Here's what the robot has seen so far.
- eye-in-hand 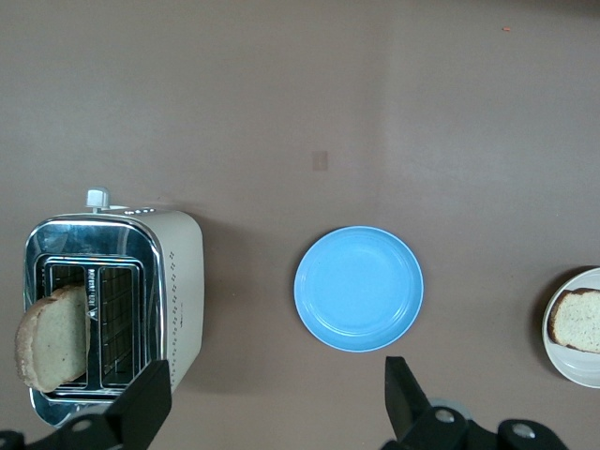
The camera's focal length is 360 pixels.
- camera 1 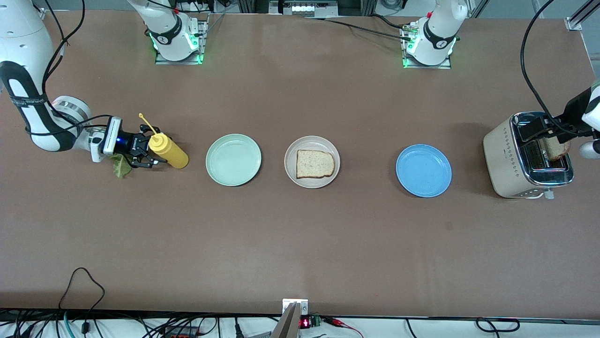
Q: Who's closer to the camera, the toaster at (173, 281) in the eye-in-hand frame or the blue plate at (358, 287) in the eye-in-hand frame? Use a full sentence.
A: Looking at the toaster at (173, 281) in the eye-in-hand frame and the blue plate at (358, 287) in the eye-in-hand frame, the camera sits closer to the toaster.
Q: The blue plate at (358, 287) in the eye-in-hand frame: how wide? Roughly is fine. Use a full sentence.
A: In reality, the blue plate at (358, 287) in the eye-in-hand frame is 200mm wide.
